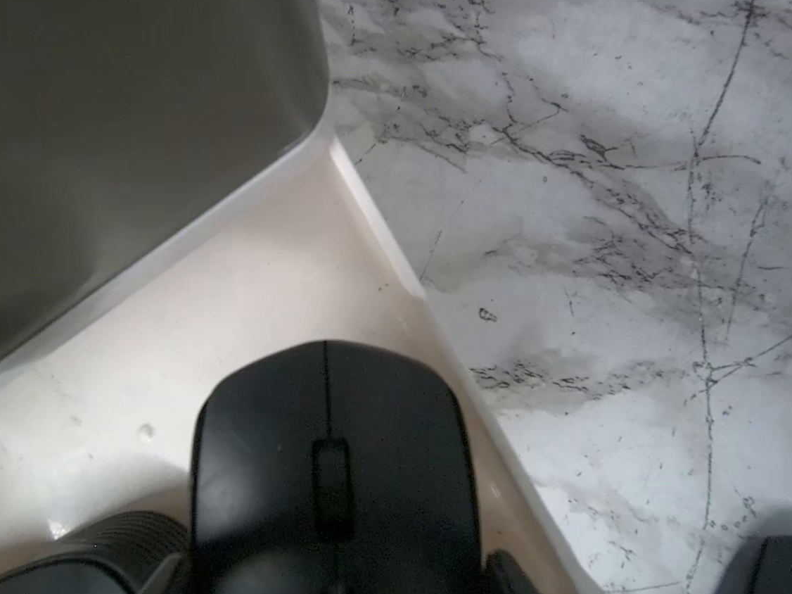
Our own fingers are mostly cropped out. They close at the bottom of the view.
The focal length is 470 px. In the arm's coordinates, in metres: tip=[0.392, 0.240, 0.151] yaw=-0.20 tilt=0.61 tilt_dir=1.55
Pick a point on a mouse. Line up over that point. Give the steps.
Mouse: pixel (333, 482)
Going straight down, the gripper lands at: (330, 592)
Error right in the image ≈ 0.002 m
Error up in the image ≈ 0.022 m
Image right, in the arm's axes = (cos(yaw), sin(yaw)) = (cos(-0.20), sin(-0.20)) = (0.980, -0.199)
Image up, in the arm's axes = (-sin(yaw), cos(yaw)) = (0.199, 0.980)
Move = error right * image right + error up * image up = 0.002 * (0.980, -0.199) + 0.022 * (0.199, 0.980) = (0.006, 0.021) m
Goal = tip + move = (0.392, 0.240) + (0.006, 0.021) = (0.398, 0.261) m
Length of the move = sqrt(0.006^2 + 0.021^2) = 0.022 m
Lined up to begin with (within 0.02 m)? 0.022 >= 0.02, so no
